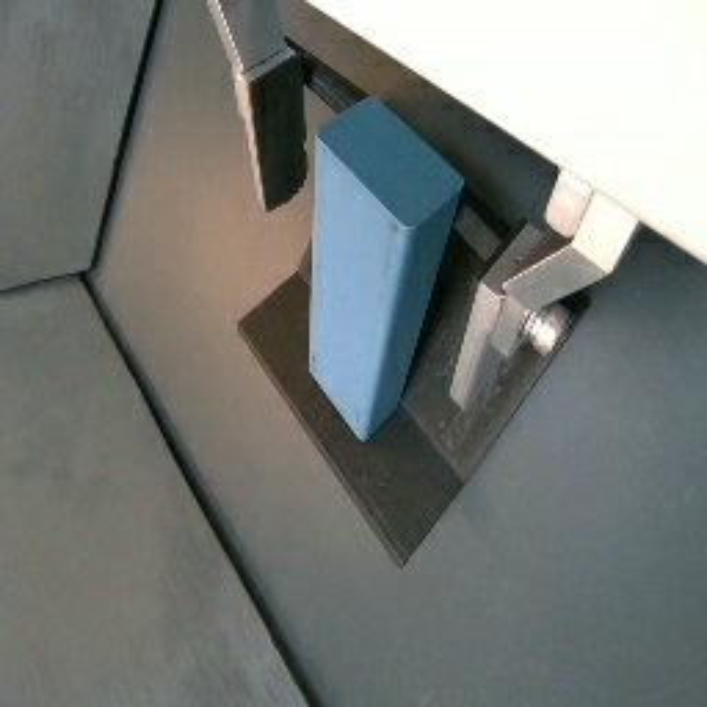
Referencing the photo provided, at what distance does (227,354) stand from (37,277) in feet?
0.661

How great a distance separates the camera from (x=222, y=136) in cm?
26.8

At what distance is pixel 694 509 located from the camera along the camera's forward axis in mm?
154

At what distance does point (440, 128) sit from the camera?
7.61 inches

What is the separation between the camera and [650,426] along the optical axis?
6.26 inches

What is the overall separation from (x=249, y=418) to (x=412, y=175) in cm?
18.5

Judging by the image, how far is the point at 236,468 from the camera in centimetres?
28.6

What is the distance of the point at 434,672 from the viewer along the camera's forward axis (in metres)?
0.217

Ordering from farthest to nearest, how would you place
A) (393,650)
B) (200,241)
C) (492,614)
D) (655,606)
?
(200,241), (393,650), (492,614), (655,606)

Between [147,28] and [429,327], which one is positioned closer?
[429,327]

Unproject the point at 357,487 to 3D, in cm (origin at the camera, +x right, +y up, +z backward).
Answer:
(0.5, -4.5, -19.1)

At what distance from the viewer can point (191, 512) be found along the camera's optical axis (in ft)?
0.967

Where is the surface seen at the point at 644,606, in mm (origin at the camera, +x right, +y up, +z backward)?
(116, -73, -165)

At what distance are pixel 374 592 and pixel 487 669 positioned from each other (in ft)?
0.204

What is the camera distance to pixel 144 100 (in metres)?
0.307

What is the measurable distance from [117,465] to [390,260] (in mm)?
267

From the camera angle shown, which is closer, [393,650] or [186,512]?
[393,650]

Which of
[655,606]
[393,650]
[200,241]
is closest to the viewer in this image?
[655,606]

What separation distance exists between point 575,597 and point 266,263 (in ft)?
0.658

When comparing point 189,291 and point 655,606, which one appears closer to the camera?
point 655,606

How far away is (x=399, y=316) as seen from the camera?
0.141 meters

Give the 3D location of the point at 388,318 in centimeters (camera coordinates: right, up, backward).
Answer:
(1.4, 0.8, -14.0)

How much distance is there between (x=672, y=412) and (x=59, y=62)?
382mm
